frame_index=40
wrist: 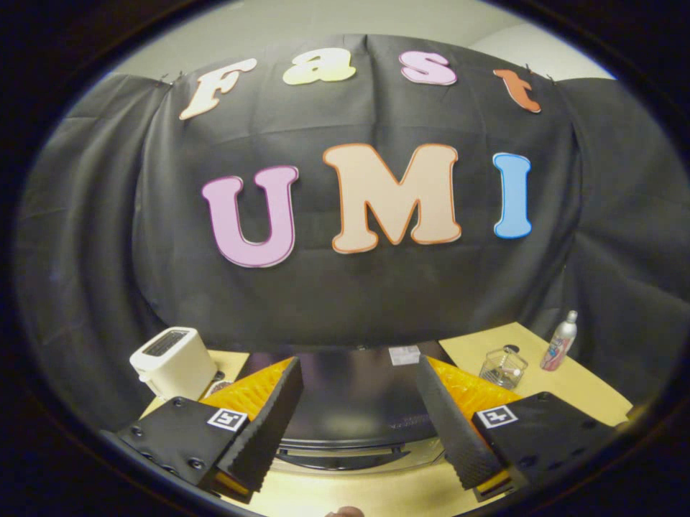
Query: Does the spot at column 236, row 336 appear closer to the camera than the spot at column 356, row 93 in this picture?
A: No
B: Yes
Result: A
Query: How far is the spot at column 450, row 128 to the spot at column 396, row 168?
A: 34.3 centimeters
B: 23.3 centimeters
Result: B
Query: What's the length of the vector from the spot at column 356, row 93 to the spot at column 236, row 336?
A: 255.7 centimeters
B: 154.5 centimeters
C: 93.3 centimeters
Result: C
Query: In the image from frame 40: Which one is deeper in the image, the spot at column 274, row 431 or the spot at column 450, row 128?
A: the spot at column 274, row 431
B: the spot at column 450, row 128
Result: B
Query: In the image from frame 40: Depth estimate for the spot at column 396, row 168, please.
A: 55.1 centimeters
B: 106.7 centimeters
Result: A
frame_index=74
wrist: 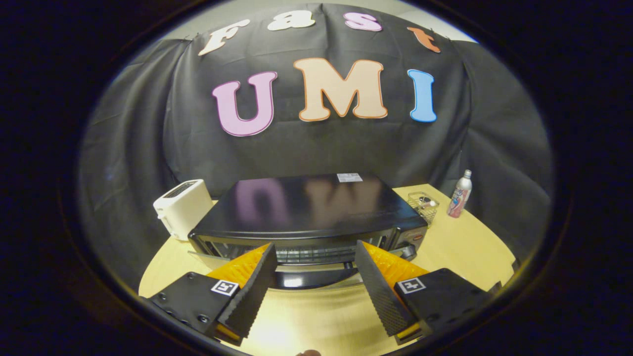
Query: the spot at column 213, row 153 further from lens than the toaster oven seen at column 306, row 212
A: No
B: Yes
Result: B
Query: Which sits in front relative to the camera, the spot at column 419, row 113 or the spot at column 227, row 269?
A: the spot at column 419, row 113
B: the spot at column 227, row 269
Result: B
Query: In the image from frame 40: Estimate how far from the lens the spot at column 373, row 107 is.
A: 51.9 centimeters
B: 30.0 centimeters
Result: A
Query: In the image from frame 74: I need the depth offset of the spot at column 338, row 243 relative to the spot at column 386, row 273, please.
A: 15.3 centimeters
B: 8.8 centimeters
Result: B
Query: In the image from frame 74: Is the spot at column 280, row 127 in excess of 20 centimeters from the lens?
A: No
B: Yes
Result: B
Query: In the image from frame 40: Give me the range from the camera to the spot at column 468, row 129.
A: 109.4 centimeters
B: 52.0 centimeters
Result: B
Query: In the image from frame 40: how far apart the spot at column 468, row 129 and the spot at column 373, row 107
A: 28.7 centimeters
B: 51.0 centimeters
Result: A
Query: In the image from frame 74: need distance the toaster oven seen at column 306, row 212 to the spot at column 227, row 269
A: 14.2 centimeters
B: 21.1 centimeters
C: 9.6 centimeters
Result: A
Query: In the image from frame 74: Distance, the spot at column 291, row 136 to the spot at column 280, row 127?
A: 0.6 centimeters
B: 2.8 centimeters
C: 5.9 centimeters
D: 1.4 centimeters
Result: C
